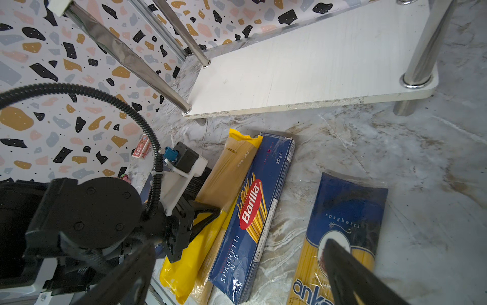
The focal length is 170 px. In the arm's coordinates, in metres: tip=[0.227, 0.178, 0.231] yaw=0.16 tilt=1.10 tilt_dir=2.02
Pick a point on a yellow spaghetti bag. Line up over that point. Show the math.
Yellow spaghetti bag: pixel (347, 213)
Where the gripper would land: (309, 260)
Offset right in the picture ≈ 0.062 m
Offset up in the picture ≈ 0.051 m
Picture right, in the arm's axes = (cos(yaw), sin(yaw)) = (cos(0.16), sin(0.16)) = (0.987, 0.159)
Picture up, in the arm's axes = (-sin(yaw), cos(yaw)) = (-0.159, 0.987)
Move = offset right × picture right + offset up × picture up = 0.062 × (0.987, 0.159) + 0.051 × (-0.159, 0.987) = (0.053, 0.060) m
Goal = tip + move = (0.227, 0.178) + (0.053, 0.060) = (0.280, 0.238) m
Length of the move = √(0.053² + 0.060²) = 0.080 m
Already lined up (within 0.02 m)? 0.080 ≥ 0.02, so no
